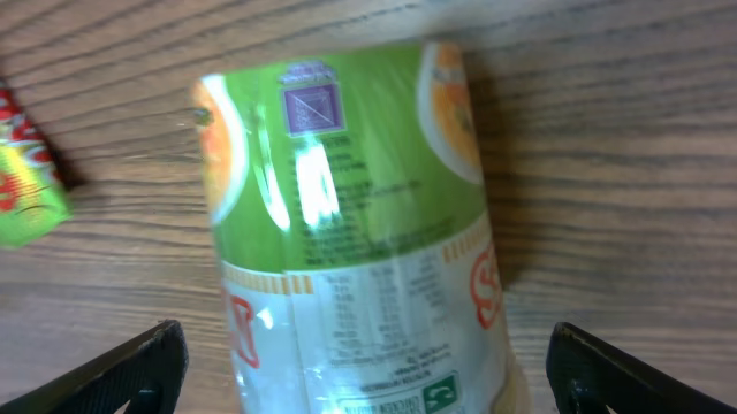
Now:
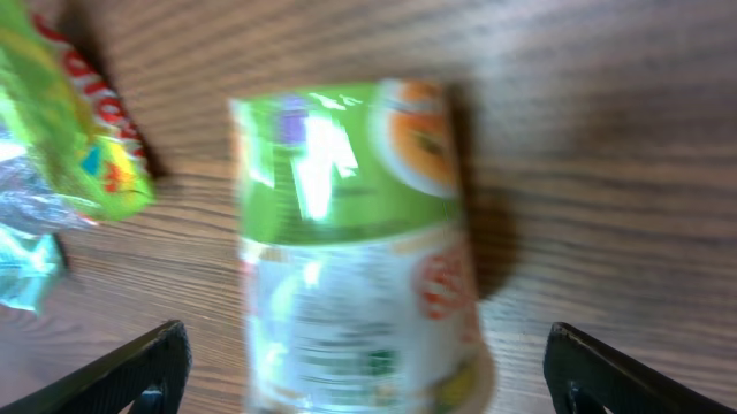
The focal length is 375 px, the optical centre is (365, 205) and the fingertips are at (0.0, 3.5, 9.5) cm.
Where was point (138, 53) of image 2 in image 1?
[31, 29]
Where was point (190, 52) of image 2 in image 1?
[105, 26]
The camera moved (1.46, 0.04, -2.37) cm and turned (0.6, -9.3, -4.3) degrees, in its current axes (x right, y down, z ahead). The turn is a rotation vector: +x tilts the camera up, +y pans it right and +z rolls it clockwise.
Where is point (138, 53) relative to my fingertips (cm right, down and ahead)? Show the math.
In image 1: (31, 29)
Lens distortion: small
Corrected for the turn = (31, 29) rotated by (-0.6, 9.3, 4.3) degrees = (140, 34)
Parallax in y = 34 - 53 = -19 px
Pixels from centre = 34 - 205 = -171 px
Depth = (focal length · move down - pixels from centre · move ahead) / parallax = (375 · 0.04 - (-171) · (-2.37)) / (-19) = (15 - 405.27) / (-19) = -390.27 / (-19) = 20.5 cm
Right of the camera = (x - centre x) · depth / focal length = (138 - 365) · 20.5 / 375 = -12.4 cm
Down from the camera = (y - centre y) · depth / focal length = (53 - 205) · 20.5 / 375 = -8.3 cm
Offset = (right, down, depth) - fingertips = (-12.4, -8.3, 20.5) - (0.0, 3.5, 9.5) = (-12.4, -11.8, 11.0) cm
Would the fingertips close on that exact spot? no
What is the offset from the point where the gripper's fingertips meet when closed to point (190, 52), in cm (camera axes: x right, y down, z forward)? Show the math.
In image 1: (105, 26)
Lens distortion: small
Corrected for the turn = (105, 26) rotated by (-0.6, 9.3, 4.3) degrees = (200, 31)
Parallax in y = 31 - 52 = -21 px
Pixels from centre = 31 - 205 = -174 px
Depth = (focal length · move down - pixels from centre · move ahead) / parallax = (375 · 0.04 - (-174) · (-2.37)) / (-21) = (15 - 412.38) / (-21) = -397.38 / (-21) = 18.9 cm
Right of the camera = (x - centre x) · depth / focal length = (190 - 365) · 18.9 / 375 = -8.8 cm
Down from the camera = (y - centre y) · depth / focal length = (52 - 205) · 18.9 / 375 = -7.7 cm
Offset = (right, down, depth) - fingertips = (-8.8, -7.7, 18.9) - (0.0, 3.5, 9.5) = (-8.8, -11.2, 9.4) cm
Would the fingertips close on that exact spot? no
